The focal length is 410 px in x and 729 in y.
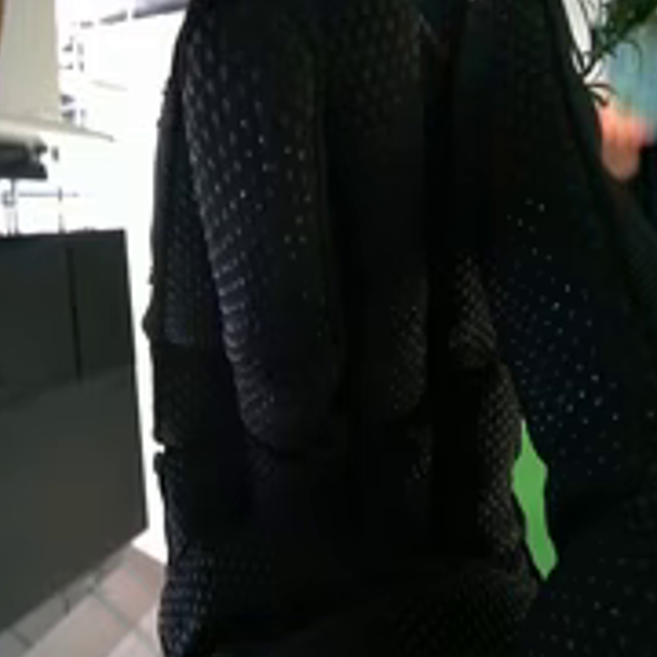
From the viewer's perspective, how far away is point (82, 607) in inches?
126.53

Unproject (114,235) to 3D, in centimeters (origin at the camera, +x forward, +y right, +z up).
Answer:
(77.8, -40.2, 9.9)

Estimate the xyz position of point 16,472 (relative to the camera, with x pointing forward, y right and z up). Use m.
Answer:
(0.666, -0.497, -0.129)

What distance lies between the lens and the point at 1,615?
0.655 m

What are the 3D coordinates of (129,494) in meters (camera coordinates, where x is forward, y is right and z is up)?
(0.806, -0.384, -0.180)

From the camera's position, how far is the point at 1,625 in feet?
2.149

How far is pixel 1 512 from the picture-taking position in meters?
0.653

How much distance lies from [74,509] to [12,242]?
270 millimetres

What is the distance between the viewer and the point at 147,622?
3.070 metres

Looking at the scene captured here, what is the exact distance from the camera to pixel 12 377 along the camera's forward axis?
661mm

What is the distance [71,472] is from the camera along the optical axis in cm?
72.3

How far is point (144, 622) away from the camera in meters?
3.072

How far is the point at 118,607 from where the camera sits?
3.198 metres

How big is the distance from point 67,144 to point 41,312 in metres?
0.173
